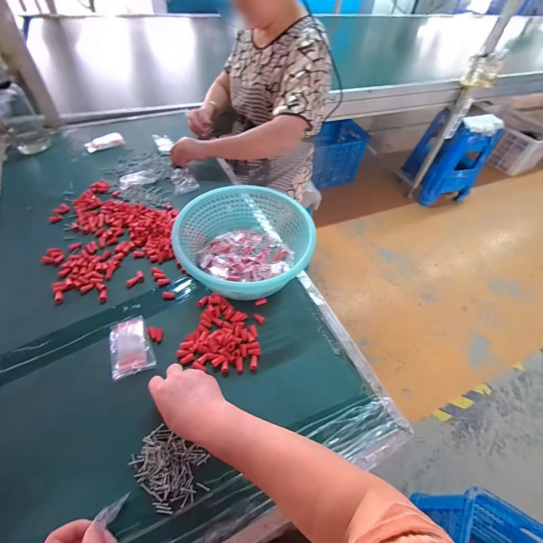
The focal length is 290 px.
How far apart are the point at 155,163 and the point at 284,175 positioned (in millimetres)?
423

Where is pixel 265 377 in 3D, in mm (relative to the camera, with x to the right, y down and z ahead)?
(-11, 184, 504)

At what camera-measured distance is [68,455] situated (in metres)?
0.399

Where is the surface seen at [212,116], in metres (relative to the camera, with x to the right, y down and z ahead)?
(-0.208, -0.549, 1.026)

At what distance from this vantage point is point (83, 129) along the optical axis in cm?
95.4

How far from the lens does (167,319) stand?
0.547 meters

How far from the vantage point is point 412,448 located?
44.51 inches

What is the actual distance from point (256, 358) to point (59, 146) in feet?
2.969

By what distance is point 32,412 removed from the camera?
44.2cm

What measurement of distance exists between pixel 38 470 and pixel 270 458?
33.4cm

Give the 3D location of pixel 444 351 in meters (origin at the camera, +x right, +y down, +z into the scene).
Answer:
(0.839, 0.388, 1.410)

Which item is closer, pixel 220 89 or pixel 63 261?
pixel 63 261

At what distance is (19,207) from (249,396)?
709mm

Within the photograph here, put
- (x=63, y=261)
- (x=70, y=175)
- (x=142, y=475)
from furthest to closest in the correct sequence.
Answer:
(x=70, y=175), (x=63, y=261), (x=142, y=475)

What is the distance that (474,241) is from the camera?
6.563 ft

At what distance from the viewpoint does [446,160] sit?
75.28 inches

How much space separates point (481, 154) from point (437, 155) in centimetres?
28.0

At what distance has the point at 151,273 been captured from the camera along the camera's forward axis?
24.12 inches

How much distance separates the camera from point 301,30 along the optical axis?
782 millimetres

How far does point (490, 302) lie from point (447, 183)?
0.898 metres

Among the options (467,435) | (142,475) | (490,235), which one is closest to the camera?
(142,475)

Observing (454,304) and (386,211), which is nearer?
(454,304)

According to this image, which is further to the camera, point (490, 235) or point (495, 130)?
point (490, 235)
